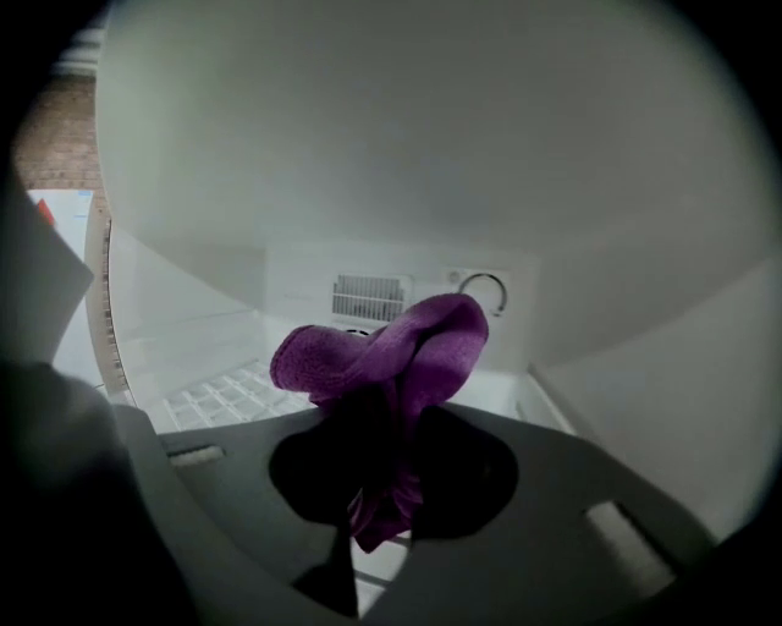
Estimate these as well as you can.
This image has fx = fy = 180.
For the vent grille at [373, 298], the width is 4 cm.
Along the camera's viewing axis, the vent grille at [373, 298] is 18 cm out.
